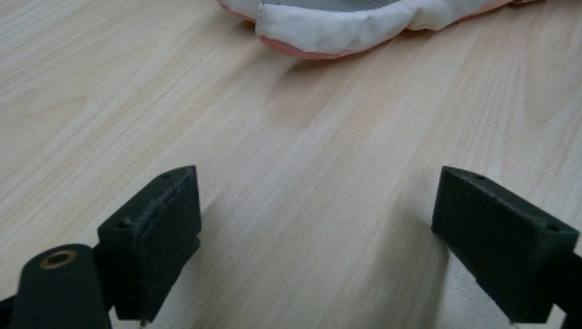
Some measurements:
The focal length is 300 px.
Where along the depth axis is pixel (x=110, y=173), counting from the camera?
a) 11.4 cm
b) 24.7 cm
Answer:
a
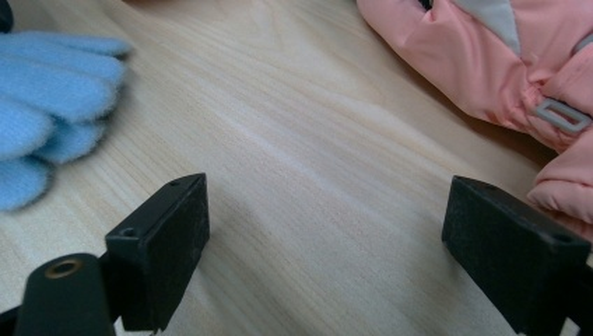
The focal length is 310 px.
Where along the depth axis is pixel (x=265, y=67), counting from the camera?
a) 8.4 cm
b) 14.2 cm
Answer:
b
